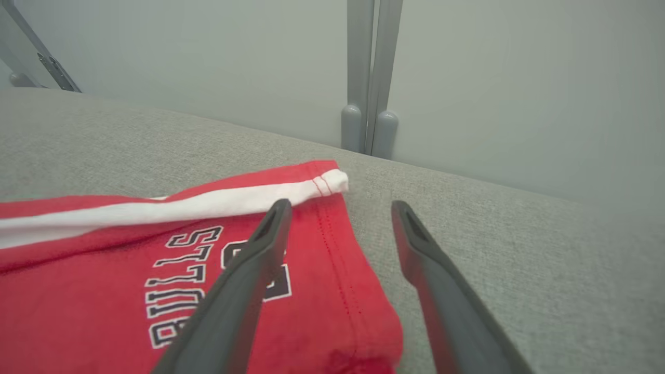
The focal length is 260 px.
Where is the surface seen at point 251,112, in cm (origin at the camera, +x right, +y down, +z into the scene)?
(-17.8, -16.3, 56.8)

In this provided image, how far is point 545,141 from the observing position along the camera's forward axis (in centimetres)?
39.5

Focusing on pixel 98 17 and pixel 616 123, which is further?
pixel 98 17

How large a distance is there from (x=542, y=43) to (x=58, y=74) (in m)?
1.17

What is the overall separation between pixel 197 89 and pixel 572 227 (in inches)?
26.34

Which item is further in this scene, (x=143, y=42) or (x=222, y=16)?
(x=143, y=42)

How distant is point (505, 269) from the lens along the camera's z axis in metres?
0.15

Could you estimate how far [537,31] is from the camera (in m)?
0.30

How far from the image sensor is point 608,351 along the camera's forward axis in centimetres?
12.2

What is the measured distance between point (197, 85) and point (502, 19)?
572mm

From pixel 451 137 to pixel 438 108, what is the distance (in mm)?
63

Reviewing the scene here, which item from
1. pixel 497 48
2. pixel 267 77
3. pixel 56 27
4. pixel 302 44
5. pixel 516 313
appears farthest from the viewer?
pixel 56 27

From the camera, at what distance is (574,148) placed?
386 mm

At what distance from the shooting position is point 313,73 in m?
0.45

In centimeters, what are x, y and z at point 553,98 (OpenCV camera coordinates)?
(31.2, -12.4, 35.1)

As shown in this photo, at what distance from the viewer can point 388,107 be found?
44.8 cm

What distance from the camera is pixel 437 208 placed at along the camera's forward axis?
187 millimetres

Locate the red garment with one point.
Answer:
[332,291]
